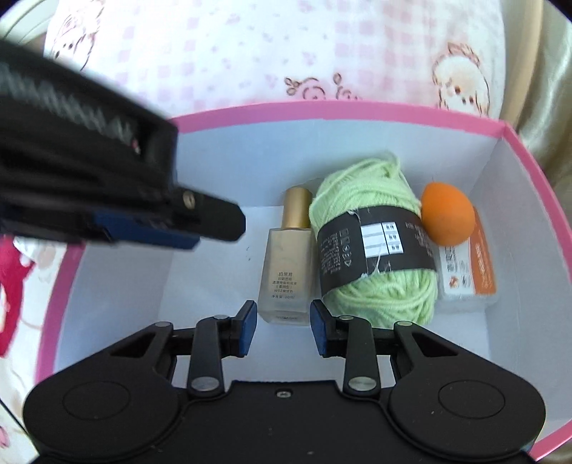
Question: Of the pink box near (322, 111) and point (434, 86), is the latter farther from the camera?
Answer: yes

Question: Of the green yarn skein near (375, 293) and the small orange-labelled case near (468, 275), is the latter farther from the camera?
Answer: yes

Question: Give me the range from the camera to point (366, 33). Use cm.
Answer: 19.0 cm

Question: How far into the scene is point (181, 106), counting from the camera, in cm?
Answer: 23.5 cm

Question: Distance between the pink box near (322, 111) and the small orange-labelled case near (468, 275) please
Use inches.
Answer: 6.0 in

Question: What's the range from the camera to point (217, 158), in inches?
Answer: 7.7 in

